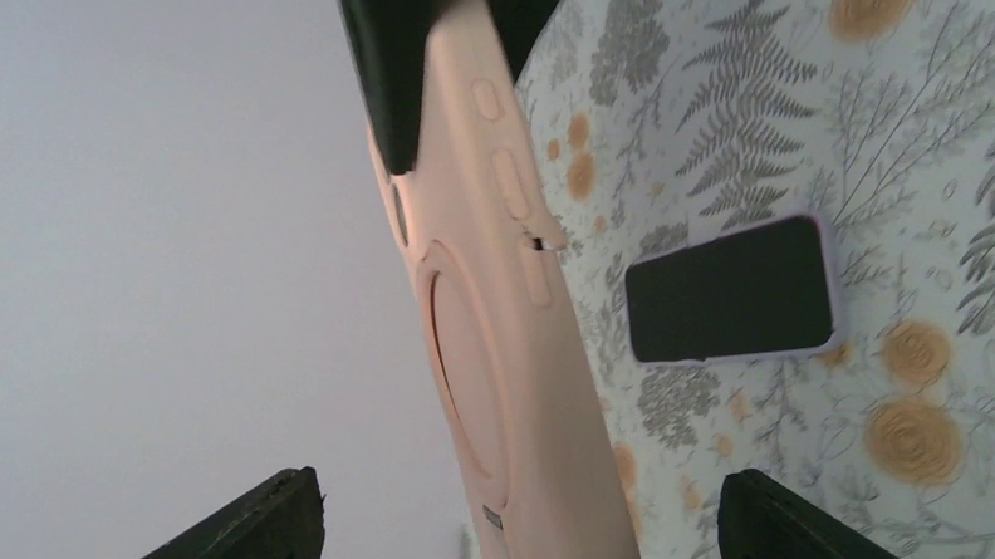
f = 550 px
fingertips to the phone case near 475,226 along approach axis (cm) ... 1
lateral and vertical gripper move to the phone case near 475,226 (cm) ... left 1; up 5
